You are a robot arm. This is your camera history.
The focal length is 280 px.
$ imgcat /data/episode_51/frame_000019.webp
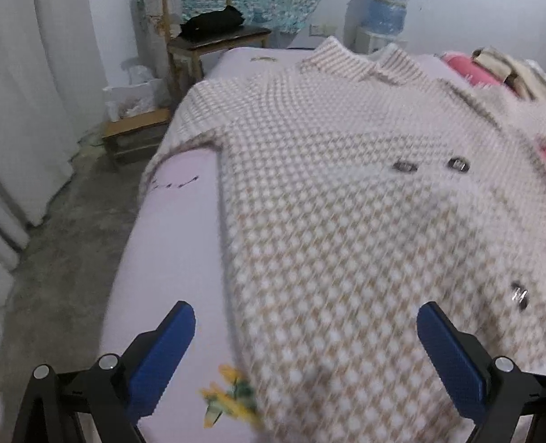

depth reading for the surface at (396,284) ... 162 mm
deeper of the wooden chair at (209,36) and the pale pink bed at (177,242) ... the wooden chair
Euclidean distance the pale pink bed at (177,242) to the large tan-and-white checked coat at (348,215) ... 141 mm
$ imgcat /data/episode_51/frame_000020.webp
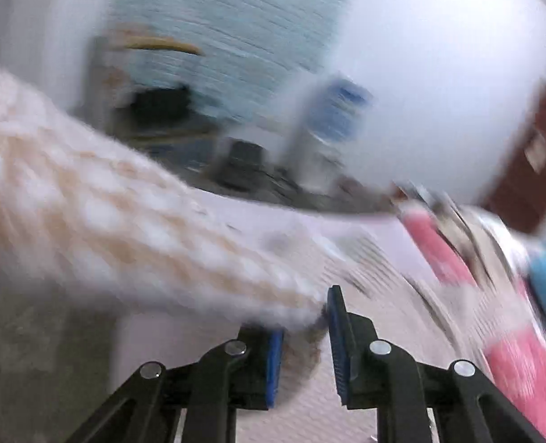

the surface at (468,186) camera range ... 2129 mm
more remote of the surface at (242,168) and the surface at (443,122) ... the surface at (443,122)
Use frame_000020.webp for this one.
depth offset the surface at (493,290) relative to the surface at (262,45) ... -806 mm
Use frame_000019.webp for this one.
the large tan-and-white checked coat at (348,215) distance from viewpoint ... 211 mm
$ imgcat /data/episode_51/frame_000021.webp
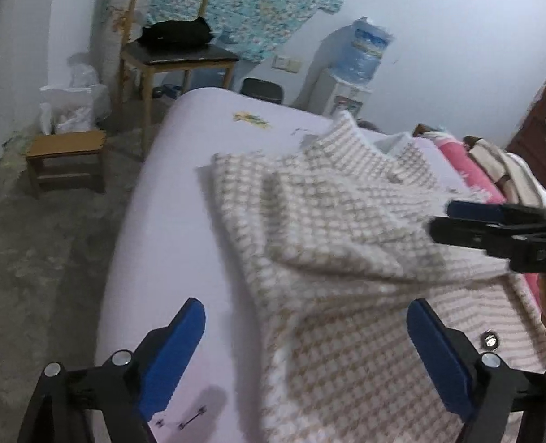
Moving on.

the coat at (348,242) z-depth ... 224 mm
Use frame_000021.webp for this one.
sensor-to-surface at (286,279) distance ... 192 mm
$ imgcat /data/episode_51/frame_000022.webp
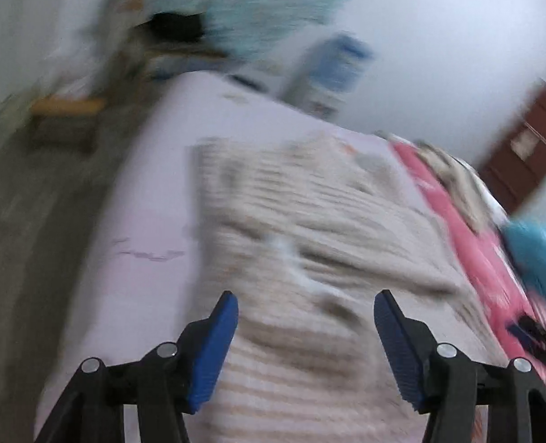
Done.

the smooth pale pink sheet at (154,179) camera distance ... 259 mm
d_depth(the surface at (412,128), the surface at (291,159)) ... 1535 mm
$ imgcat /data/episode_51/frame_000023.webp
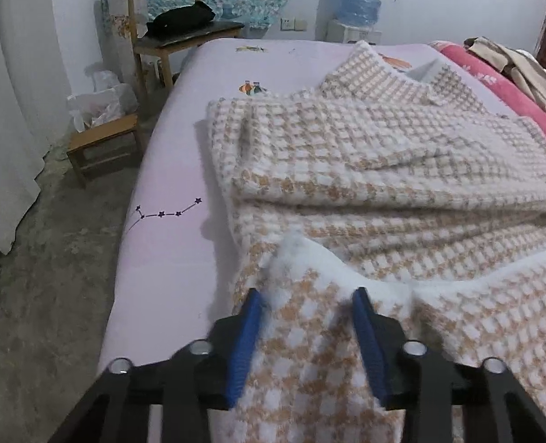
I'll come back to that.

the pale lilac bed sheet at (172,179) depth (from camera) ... 202 mm
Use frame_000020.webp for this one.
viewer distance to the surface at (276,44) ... 1275 mm
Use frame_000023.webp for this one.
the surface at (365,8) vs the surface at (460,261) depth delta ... 1004 mm
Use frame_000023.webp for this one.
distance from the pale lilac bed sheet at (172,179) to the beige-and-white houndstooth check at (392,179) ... 158 mm
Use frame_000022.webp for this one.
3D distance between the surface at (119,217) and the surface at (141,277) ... 64 mm
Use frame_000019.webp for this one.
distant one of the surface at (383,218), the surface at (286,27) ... the surface at (286,27)
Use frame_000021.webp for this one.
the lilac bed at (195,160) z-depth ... 291 mm
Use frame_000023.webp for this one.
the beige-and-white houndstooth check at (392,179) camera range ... 159 mm
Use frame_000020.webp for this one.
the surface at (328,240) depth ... 522 mm
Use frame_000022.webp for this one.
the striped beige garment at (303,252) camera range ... 242 mm
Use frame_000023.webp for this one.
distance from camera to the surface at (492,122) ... 231 mm
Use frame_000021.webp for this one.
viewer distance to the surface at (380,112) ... 1631 mm
